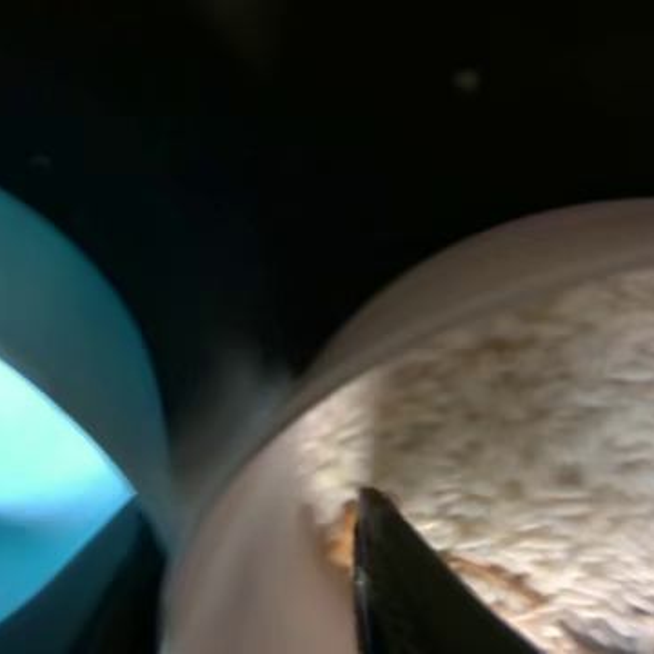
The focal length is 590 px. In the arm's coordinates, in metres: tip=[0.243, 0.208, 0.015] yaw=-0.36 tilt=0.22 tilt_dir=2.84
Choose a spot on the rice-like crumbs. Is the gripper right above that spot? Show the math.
Rice-like crumbs: at (585, 418)
Spot straight below the gripper: (261, 507)
Error right in the picture ≈ 0.051 m
Error up in the picture ≈ 0.017 m
Picture right, in the arm's axes = (cos(yaw), sin(yaw)) = (cos(-0.36), sin(-0.36)) = (0.936, -0.352)
Picture up, in the arm's axes = (-sin(yaw), cos(yaw)) = (0.352, 0.936)
Move = error right * picture right + error up * picture up = 0.051 * (0.936, -0.352) + 0.017 * (0.352, 0.936) = (0.054, -0.002) m
New position = tip + move = (0.243, 0.208) + (0.054, -0.002) = (0.297, 0.206) m
Distance to move = sqrt(0.054^2 + (-0.002)^2) = 0.054 m
Lined up (within 0.02 m)? 0.054 >= 0.02, so no
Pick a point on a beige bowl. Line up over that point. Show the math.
Beige bowl: at (277, 453)
Spot straight below the gripper: (261, 507)
Error right in the picture ≈ 0.001 m
Error up in the picture ≈ 0.009 m
Picture right, in the arm's axes = (cos(yaw), sin(yaw)) = (cos(-0.36), sin(-0.36)) = (0.936, -0.352)
Picture up, in the arm's axes = (-sin(yaw), cos(yaw)) = (0.352, 0.936)
Move = error right * picture right + error up * picture up = 0.001 * (0.936, -0.352) + 0.009 * (0.352, 0.936) = (0.004, 0.008) m
New position = tip + move = (0.243, 0.208) + (0.004, 0.008) = (0.247, 0.216) m
Distance to move = sqrt(0.004^2 + 0.008^2) = 0.009 m
Lined up already (within 0.02 m)? 0.009 < 0.02, so yes
